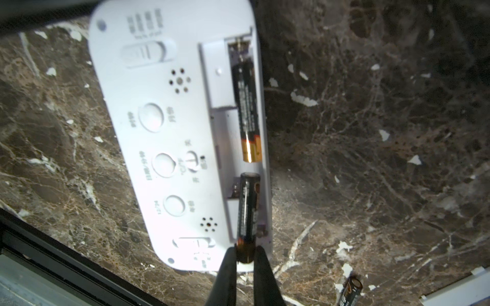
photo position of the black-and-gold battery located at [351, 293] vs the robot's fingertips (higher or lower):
lower
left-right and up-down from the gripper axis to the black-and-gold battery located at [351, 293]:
right: 91 mm, then down: 74 mm
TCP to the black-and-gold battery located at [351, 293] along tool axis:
20 mm
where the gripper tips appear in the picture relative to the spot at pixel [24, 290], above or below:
above
